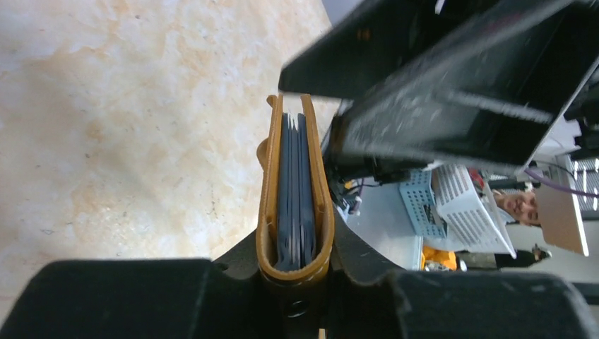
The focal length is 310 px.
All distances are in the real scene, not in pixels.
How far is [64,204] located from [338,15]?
0.61 meters

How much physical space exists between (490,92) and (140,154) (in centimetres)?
24.0

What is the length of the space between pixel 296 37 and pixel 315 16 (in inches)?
4.10

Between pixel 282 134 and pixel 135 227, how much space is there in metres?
0.19

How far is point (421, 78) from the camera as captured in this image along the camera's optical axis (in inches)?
3.76

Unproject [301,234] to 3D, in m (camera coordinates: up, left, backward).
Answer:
(-0.016, 0.001, -0.073)

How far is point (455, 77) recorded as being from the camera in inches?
4.04

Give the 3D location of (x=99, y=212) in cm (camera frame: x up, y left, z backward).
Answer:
(-3.0, 14.4, -21.1)

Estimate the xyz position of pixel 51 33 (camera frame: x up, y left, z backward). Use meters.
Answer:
(0.091, 0.170, -0.202)

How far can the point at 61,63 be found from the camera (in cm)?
20.5

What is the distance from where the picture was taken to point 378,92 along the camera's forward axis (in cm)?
9.6

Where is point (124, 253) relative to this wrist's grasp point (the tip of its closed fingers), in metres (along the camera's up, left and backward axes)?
(-0.042, 0.132, -0.072)

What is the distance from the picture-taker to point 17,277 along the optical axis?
171mm

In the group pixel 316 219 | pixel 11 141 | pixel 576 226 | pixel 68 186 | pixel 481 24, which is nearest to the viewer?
pixel 316 219

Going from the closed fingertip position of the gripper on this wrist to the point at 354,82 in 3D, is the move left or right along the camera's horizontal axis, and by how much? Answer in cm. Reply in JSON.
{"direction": "right", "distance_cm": 2.5}

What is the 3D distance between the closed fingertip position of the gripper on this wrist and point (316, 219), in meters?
0.07

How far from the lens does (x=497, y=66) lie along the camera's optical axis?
0.11 meters

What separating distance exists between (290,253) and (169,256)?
218mm

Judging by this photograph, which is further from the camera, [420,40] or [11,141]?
[11,141]

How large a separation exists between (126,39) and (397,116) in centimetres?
24.5

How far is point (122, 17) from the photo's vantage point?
0.807 feet

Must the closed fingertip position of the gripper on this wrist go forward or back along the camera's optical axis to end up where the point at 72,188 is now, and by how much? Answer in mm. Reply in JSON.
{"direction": "forward", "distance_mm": 51}

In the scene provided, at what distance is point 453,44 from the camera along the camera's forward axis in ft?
0.32

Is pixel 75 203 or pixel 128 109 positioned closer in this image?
pixel 75 203

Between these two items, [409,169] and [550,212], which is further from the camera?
[550,212]

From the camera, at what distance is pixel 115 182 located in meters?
0.22

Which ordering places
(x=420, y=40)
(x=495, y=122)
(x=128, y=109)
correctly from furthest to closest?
(x=128, y=109), (x=420, y=40), (x=495, y=122)
